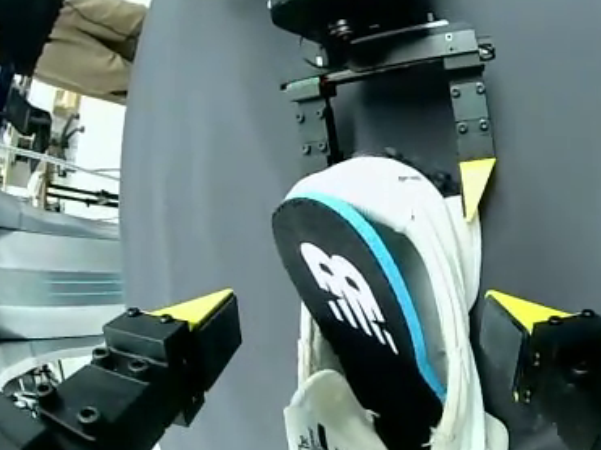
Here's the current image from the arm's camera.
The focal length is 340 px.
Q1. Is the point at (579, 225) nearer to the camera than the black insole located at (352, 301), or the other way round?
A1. The black insole located at (352, 301)

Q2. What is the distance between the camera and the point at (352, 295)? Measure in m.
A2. 0.13 meters

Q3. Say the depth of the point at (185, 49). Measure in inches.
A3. 16 inches

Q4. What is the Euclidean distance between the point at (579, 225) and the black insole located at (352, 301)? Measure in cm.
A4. 15 centimeters

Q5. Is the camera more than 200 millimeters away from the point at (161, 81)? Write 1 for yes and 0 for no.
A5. 1

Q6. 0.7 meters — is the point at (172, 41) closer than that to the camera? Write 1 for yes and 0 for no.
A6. 1

